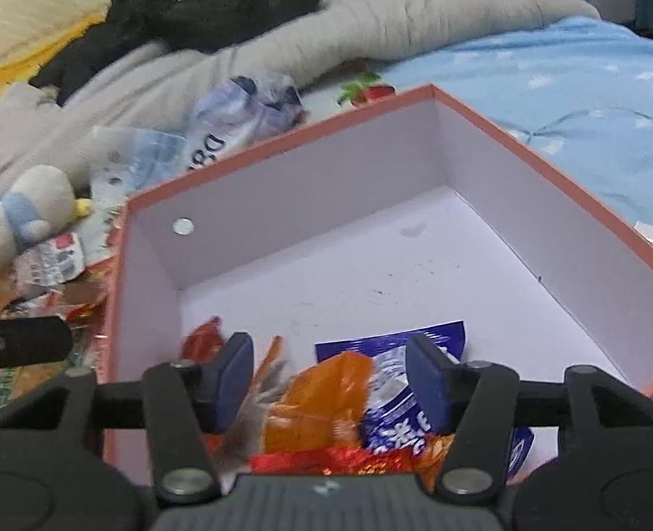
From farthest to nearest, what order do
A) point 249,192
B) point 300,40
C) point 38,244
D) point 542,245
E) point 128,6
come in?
point 128,6 → point 300,40 → point 38,244 → point 249,192 → point 542,245

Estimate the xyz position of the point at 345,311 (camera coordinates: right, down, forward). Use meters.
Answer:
(0.017, 0.040, 0.412)

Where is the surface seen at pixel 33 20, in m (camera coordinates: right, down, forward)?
(-1.246, -1.002, 1.539)

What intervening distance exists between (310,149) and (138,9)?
81.1 centimetres

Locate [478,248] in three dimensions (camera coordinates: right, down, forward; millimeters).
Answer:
(137, -15, 419)

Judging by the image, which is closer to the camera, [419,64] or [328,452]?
[328,452]

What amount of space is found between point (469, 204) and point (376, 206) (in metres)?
0.096

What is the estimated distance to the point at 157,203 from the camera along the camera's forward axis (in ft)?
1.383

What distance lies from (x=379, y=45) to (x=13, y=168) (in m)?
0.649

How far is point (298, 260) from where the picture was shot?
472 mm

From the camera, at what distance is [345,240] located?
0.476 metres

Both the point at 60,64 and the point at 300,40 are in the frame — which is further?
the point at 60,64

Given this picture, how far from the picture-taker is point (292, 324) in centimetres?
41.6

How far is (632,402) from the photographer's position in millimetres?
72

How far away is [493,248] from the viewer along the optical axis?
41.3cm

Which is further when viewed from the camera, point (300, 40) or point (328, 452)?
point (300, 40)

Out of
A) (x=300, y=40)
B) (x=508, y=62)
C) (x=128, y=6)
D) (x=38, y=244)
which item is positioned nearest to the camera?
(x=38, y=244)

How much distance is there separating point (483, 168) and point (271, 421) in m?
0.268

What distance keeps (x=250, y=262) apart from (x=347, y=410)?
0.228 metres

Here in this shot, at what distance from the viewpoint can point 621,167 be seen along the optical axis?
44.2 cm

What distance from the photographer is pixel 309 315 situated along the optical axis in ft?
1.375

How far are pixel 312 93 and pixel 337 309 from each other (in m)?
0.454

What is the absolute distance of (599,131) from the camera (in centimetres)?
49.3
